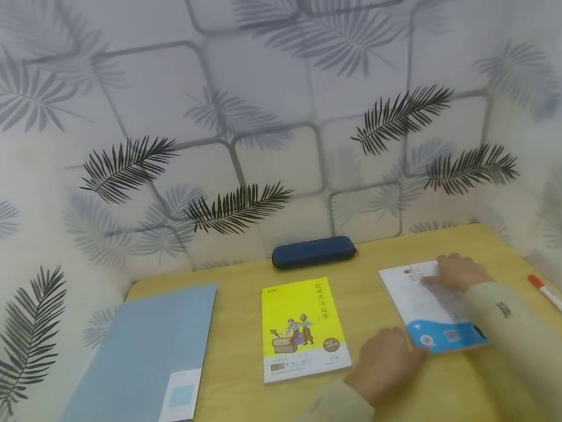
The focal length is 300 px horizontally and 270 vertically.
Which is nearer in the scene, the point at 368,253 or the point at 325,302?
the point at 325,302

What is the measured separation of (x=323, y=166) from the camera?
0.71 metres

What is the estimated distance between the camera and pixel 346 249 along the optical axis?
78.5cm

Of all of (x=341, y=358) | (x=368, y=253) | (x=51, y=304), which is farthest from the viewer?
(x=368, y=253)

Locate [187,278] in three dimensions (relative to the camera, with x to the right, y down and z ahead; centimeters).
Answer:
(-25.8, 20.6, 85.5)

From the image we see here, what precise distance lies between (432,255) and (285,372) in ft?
1.52

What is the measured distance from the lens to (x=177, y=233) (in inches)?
31.10

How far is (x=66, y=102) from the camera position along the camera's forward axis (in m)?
0.60

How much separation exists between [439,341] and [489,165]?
477 millimetres

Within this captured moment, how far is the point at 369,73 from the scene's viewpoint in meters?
0.60

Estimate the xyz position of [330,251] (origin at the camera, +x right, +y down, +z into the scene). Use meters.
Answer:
(0.130, 0.119, 0.790)

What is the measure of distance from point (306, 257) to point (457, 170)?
454 mm

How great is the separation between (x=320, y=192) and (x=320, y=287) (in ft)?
0.84

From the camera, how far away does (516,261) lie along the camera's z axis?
2.257 ft

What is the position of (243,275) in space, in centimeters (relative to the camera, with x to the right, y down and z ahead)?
(-9.9, 18.9, 80.7)

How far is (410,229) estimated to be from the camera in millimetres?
825

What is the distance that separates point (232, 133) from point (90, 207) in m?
0.38

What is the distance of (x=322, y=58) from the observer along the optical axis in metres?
0.58

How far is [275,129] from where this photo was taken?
65.2cm

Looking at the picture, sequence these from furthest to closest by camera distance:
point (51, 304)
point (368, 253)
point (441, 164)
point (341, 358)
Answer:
point (368, 253), point (441, 164), point (51, 304), point (341, 358)

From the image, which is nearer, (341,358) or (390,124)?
(341,358)

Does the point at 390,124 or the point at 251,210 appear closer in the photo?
the point at 390,124

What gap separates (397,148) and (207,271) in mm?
615
